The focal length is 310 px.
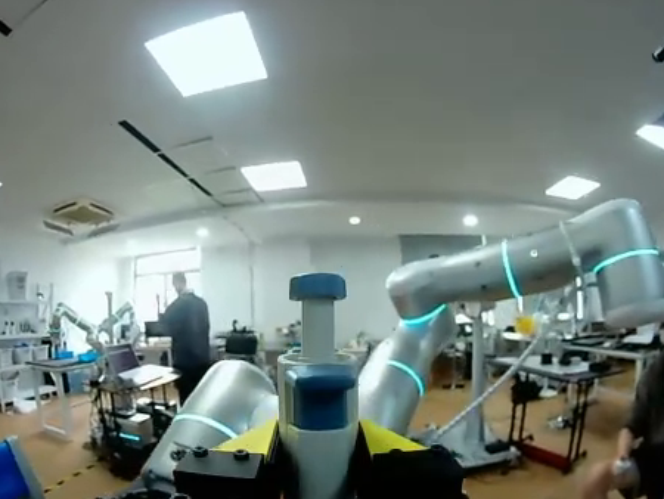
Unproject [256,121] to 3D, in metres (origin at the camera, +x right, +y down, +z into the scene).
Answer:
(-0.575, -1.027, 2.284)

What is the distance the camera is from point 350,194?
393.1 centimetres

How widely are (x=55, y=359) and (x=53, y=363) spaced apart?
296 millimetres

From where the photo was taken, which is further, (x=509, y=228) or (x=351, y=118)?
(x=509, y=228)

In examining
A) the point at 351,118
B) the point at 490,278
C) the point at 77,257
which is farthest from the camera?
the point at 77,257

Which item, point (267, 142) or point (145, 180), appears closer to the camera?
point (267, 142)

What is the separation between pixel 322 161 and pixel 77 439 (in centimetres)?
367.9

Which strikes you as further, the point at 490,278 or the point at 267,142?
the point at 267,142

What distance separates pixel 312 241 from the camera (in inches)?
215.86

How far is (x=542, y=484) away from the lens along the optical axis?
1.235m

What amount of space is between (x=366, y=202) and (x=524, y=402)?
289.0cm

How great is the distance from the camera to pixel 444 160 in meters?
3.016

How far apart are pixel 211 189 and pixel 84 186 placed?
4.945ft

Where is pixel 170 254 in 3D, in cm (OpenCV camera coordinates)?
(-310.2, 0.5, 550.1)

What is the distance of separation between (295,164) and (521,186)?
2799mm

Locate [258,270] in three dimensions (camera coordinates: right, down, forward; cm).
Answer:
(-127.1, 35.9, 536.9)

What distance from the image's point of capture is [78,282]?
4.151 m

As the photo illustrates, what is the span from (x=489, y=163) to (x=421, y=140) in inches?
36.19

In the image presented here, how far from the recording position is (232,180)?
3279mm

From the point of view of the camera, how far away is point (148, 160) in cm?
248.2

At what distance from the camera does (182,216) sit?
3.918m

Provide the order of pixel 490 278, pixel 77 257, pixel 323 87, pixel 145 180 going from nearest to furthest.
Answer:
1. pixel 490 278
2. pixel 323 87
3. pixel 145 180
4. pixel 77 257

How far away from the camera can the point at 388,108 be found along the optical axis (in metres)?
2.232
